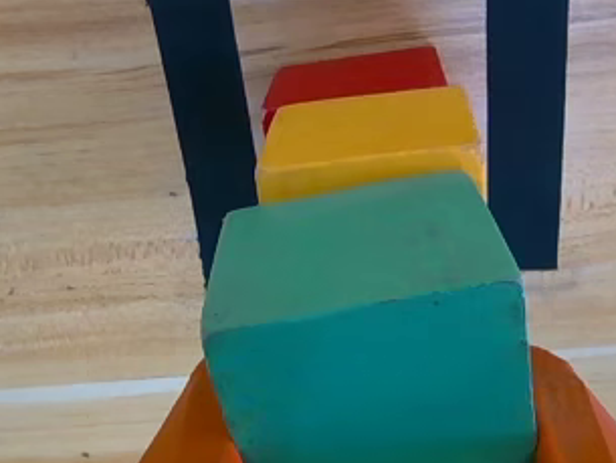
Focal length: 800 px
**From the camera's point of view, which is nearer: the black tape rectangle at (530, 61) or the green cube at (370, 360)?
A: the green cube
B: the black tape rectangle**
A

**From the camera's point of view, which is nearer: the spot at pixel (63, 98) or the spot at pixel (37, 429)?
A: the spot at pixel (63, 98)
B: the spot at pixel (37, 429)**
A

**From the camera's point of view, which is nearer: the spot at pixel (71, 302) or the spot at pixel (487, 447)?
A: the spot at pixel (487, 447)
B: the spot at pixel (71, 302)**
A

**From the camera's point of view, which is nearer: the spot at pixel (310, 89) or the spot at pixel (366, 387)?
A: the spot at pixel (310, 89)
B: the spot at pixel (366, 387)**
B

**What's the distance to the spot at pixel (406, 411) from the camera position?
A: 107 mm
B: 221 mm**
A

